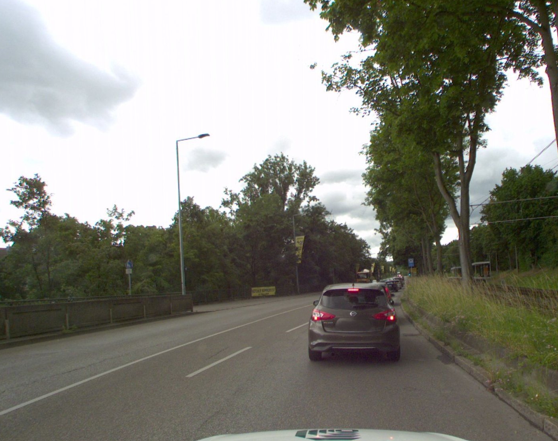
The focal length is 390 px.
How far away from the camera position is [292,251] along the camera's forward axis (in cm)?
4625

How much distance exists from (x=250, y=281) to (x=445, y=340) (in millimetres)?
40687

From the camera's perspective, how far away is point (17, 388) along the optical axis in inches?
242

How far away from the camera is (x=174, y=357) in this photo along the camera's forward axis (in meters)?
8.11

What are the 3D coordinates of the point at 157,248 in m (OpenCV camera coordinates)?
(-9.51, 2.36, 31.96)

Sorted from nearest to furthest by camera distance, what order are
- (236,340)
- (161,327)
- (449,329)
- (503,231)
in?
1. (449,329)
2. (236,340)
3. (161,327)
4. (503,231)

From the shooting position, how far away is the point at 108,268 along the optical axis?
30.7 meters

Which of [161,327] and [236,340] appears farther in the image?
[161,327]

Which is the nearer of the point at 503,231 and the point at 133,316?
the point at 133,316

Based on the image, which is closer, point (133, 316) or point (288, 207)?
point (133, 316)

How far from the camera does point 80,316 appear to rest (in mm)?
13659

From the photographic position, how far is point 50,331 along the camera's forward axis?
12.3 m

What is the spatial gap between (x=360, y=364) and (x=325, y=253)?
55554mm

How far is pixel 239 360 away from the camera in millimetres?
7473

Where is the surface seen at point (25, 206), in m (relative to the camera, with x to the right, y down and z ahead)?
(-13.77, -0.56, 23.37)

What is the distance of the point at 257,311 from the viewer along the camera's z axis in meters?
21.0

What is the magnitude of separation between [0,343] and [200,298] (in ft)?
74.8

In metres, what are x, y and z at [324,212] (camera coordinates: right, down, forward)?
(8.27, -1.35, 69.35)

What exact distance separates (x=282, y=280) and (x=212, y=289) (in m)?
12.3

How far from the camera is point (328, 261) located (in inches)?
2411

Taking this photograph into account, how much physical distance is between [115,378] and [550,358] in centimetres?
648

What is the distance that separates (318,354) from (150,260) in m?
27.0

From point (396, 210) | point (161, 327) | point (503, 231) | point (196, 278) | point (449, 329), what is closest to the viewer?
point (449, 329)
